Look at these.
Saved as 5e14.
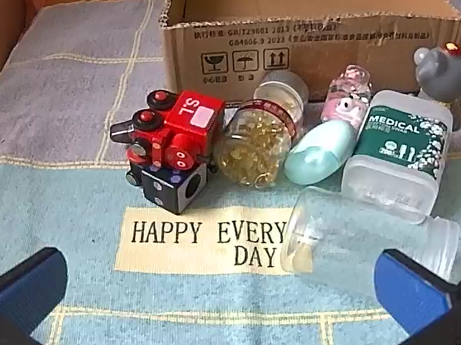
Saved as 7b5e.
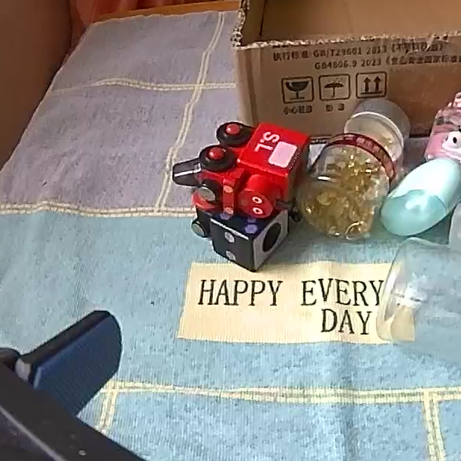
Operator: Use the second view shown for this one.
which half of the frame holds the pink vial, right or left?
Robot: Right.
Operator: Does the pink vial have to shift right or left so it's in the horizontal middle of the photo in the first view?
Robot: Left.
